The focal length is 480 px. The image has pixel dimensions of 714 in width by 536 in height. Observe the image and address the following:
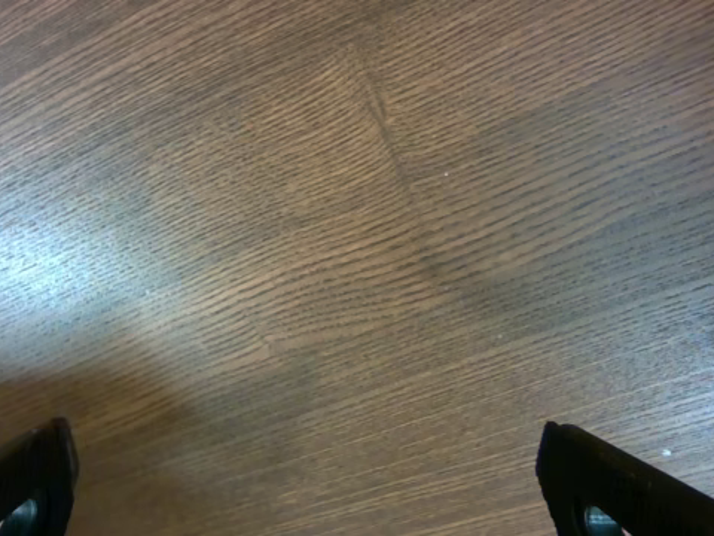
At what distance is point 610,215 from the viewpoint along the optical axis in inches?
7.32

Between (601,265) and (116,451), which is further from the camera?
(116,451)

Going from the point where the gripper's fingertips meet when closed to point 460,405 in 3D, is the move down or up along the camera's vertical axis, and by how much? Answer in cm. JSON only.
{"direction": "down", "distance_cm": 2.2}

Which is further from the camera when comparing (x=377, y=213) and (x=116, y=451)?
(x=116, y=451)

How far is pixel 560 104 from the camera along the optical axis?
18.0 cm

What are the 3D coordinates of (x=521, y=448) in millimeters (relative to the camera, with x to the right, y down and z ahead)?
(67, 74, 203)

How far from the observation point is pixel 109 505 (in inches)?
8.47

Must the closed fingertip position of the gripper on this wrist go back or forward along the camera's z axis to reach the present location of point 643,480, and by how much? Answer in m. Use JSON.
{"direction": "back", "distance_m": 0.023}

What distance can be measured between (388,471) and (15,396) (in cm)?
17.1

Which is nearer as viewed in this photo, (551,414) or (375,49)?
(375,49)

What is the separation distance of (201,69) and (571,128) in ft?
0.460

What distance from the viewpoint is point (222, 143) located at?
0.608 ft

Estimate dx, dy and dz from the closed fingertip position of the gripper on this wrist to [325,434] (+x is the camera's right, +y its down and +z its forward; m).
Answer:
(-0.006, 0.036, 0.110)

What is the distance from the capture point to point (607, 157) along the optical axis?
0.182 m

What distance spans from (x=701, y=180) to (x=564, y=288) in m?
0.060

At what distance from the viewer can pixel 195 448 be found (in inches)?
8.21

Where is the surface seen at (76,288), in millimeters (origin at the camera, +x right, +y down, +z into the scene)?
(-120, 9, 197)

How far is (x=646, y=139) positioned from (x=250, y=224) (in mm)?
150

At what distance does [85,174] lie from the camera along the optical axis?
189mm

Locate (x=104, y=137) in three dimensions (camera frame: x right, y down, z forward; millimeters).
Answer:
(-102, -53, 186)

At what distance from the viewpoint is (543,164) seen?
0.183 m

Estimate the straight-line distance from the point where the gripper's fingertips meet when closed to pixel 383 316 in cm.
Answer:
10.3

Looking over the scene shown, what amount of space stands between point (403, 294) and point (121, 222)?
119 millimetres

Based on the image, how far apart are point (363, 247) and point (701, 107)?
12.9cm

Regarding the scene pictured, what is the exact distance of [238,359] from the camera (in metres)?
0.200
